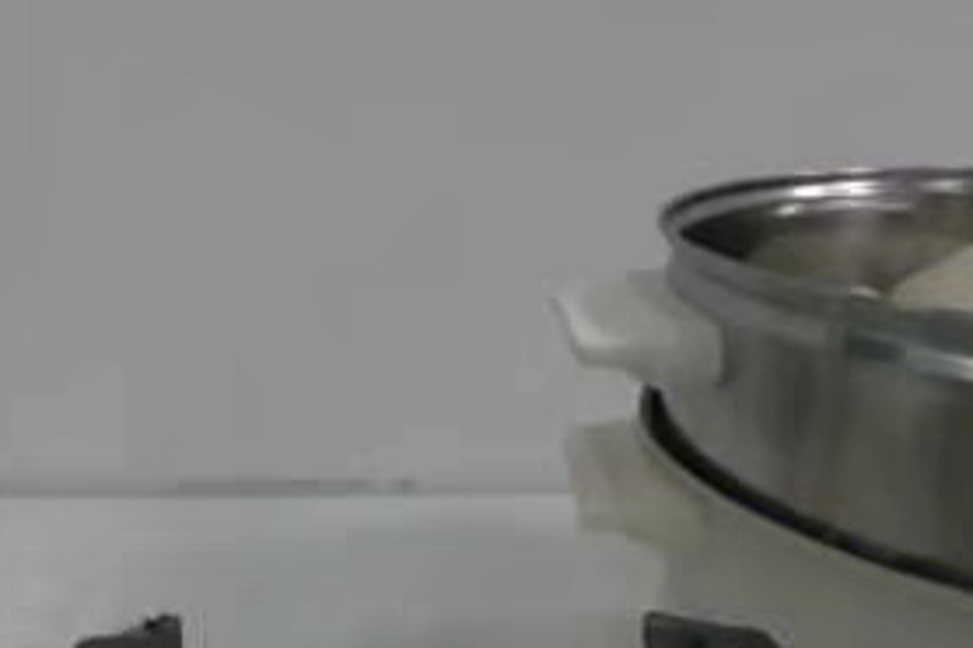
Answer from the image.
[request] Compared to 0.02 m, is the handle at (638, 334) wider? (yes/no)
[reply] yes
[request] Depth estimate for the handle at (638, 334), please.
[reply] roughly 36.0 cm
